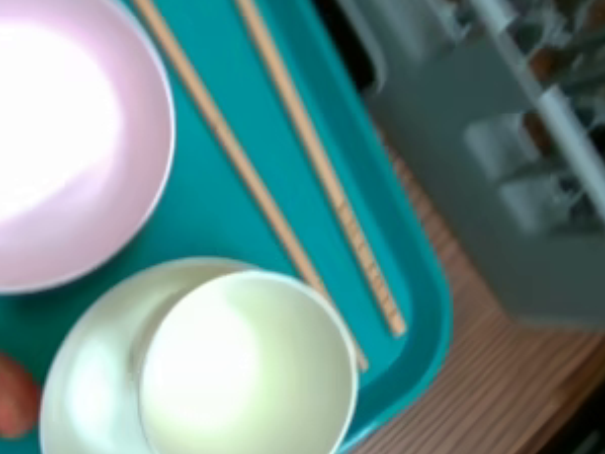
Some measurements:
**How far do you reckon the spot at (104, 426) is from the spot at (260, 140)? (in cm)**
About 14.5 cm

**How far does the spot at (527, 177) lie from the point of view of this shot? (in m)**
About 0.286 m

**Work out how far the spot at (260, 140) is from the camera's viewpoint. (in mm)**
About 313 mm

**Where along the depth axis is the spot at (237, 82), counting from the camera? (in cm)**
About 31.0 cm

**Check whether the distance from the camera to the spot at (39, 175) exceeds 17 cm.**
Yes

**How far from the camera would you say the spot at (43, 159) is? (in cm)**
About 27.1 cm

